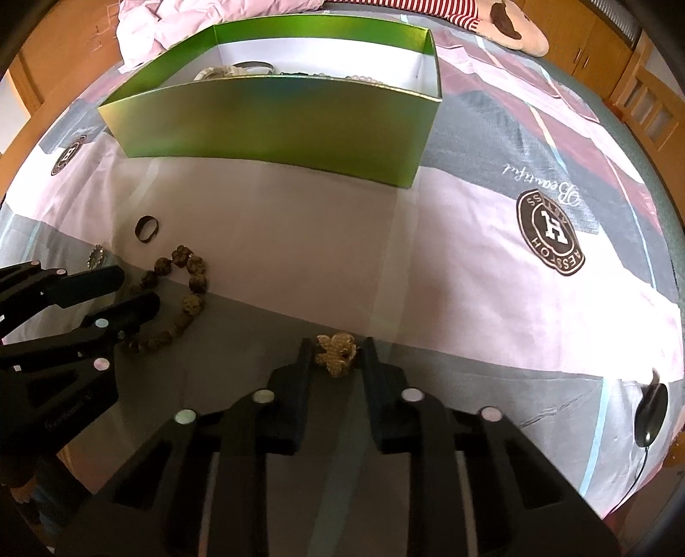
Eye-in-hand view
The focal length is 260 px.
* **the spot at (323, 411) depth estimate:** 0.116 m
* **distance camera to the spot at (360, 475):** 0.103 m
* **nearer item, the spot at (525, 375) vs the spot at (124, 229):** the spot at (525, 375)
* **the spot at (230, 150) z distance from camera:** 0.166 m
